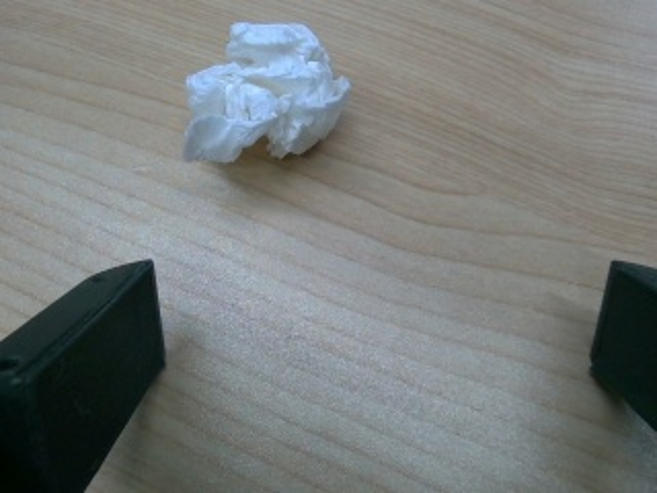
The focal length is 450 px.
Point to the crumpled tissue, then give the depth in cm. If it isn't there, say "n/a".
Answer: (265,93), 10.0 centimetres
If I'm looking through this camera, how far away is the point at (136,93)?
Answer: 13.3 centimetres
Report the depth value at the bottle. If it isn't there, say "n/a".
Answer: n/a
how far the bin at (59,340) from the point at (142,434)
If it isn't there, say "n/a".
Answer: n/a
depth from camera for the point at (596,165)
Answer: 11.7 centimetres
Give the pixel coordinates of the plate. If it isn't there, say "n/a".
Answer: n/a
